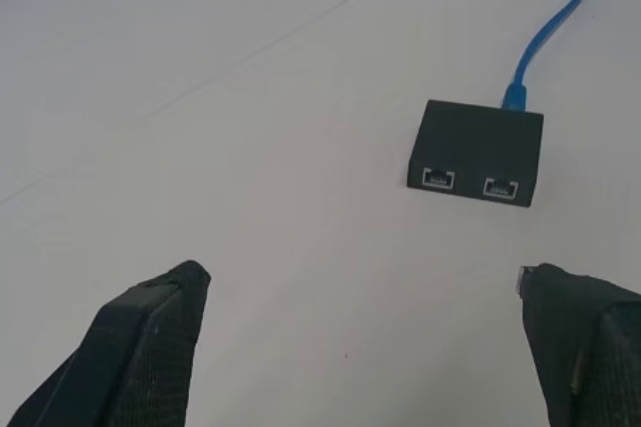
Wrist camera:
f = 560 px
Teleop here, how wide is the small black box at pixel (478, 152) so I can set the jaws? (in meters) Around 0.05 metres across.
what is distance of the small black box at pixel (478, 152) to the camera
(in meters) Looks like 0.23 metres.
